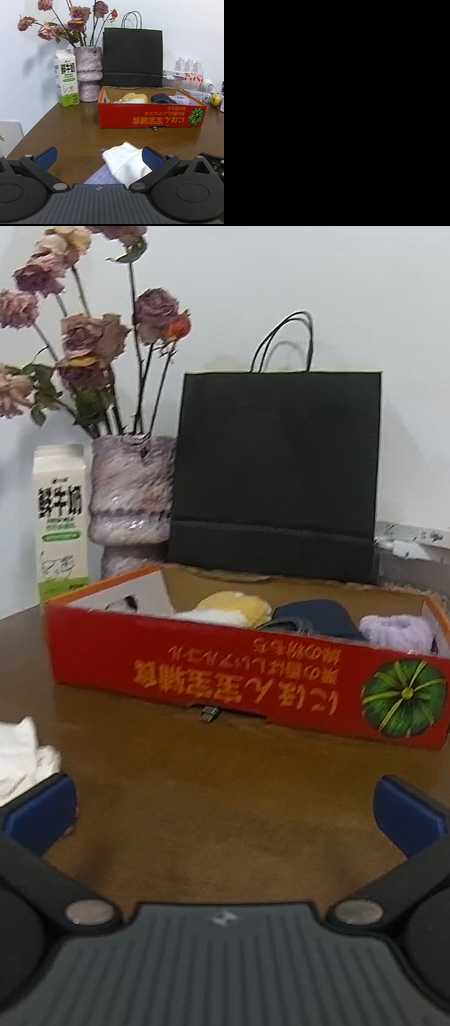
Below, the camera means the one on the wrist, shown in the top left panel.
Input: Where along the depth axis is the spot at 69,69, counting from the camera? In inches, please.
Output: 19.3 inches
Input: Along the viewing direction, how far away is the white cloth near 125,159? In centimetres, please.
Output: 21.1 centimetres
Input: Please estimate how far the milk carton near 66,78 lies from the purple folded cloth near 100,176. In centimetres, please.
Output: 41.3 centimetres
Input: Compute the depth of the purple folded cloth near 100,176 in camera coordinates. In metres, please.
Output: 0.191 metres
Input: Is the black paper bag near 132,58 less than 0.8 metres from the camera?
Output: Yes
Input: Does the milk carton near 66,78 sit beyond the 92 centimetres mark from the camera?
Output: No
